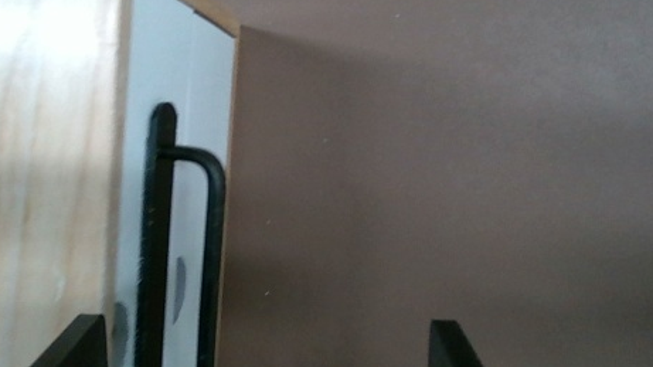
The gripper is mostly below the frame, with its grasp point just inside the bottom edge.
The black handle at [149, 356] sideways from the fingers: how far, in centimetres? left 6.0 cm
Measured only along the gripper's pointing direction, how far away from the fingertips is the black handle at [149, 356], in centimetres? 8.3 cm
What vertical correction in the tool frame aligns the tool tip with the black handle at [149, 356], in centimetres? down 4.3 cm
